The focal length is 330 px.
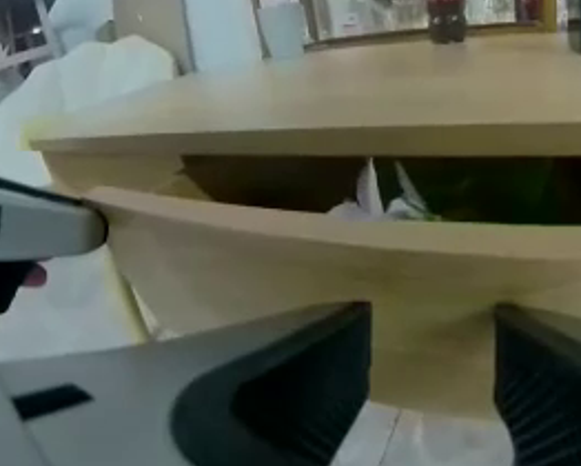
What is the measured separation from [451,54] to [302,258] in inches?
12.37

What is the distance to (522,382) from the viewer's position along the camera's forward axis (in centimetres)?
7.5

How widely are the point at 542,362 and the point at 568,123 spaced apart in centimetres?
9.6

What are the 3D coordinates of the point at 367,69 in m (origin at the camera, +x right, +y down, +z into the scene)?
(0.066, -0.158, 0.300)

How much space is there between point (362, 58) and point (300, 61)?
0.469 feet

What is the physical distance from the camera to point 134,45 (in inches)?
56.00

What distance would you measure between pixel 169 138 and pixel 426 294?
203 mm

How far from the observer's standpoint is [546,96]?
0.412ft

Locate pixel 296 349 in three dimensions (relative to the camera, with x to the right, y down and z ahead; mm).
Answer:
(0, 26, 80)

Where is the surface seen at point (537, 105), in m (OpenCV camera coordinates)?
(0.111, -0.056, 0.118)

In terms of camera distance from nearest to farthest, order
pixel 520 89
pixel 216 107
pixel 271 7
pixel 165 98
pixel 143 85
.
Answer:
pixel 520 89 < pixel 216 107 < pixel 165 98 < pixel 271 7 < pixel 143 85

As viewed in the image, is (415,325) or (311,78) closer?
(415,325)

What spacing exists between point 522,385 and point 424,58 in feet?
1.10

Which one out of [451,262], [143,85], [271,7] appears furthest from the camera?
[143,85]

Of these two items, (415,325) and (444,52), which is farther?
(444,52)

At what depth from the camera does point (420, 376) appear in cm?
13.2

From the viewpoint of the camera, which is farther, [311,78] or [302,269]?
[311,78]

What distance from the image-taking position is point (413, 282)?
0.10 m

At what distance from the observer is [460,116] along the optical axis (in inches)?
5.16

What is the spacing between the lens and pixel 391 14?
0.81m

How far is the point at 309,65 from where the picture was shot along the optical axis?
42.7cm

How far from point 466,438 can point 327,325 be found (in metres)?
0.46

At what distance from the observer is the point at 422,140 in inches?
5.36
